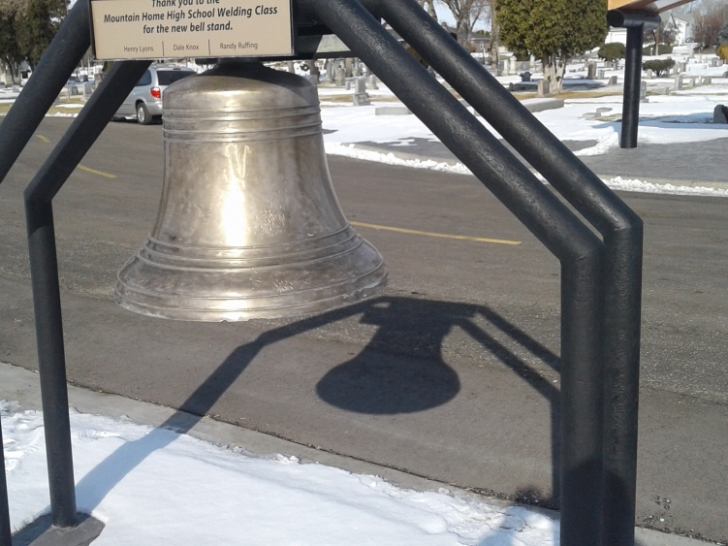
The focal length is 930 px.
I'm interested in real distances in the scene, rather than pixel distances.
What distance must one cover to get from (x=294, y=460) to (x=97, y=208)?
796 cm

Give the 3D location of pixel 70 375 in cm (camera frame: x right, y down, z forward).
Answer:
(-181, 63, 565)

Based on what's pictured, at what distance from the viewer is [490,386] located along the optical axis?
5.33m

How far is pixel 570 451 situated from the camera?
6.33ft

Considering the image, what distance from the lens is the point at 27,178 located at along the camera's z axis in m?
13.8

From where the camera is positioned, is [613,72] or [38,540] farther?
[613,72]

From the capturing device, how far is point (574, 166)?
1965 millimetres

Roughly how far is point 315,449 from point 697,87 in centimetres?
3697

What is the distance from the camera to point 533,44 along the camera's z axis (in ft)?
104

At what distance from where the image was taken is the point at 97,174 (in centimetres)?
1432

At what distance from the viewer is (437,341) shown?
6.17 meters

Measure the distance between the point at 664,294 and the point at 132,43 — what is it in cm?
562

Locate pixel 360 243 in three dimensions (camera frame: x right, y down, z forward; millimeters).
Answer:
(-11, -82, 2627)

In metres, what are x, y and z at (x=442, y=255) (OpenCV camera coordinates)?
(0.72, -0.16, 8.59)

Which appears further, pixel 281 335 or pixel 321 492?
pixel 281 335

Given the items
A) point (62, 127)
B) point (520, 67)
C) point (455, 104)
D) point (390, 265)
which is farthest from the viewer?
point (520, 67)

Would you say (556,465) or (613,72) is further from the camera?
(613,72)

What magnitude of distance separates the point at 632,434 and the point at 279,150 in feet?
3.86

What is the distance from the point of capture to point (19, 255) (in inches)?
356

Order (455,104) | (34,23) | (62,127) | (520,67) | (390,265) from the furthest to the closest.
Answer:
(520,67), (34,23), (62,127), (390,265), (455,104)

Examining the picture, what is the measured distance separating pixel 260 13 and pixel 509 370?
386 cm

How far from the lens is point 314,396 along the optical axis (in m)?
5.24

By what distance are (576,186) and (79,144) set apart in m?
1.73
